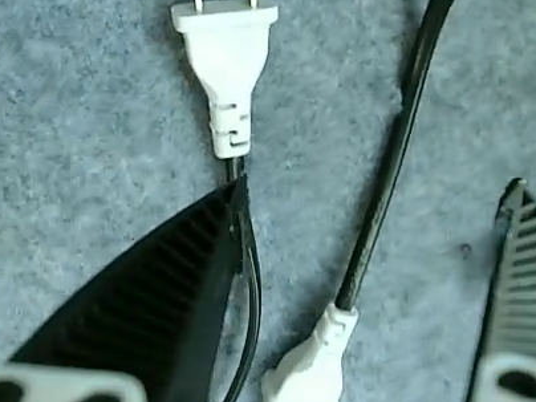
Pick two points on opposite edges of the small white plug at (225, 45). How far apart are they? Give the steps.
True size ≈ 1.9 cm
Edges: (189, 57), (269, 31)
Apparent size = sqrt((269 - 189)^2 + (57 - 31)^2) = 84 px
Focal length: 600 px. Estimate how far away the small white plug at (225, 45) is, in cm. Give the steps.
Distance from the camera = focal length * true size / apparent size = 600 * 1.9 / 84 = 13.6 cm
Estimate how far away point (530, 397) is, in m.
0.071
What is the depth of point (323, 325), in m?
0.170
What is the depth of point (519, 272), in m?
0.092
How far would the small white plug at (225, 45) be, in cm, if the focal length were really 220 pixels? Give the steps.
Distance from the camera = focal length * true size / apparent size = 220 * 1.9 / 84 = 5.0 cm
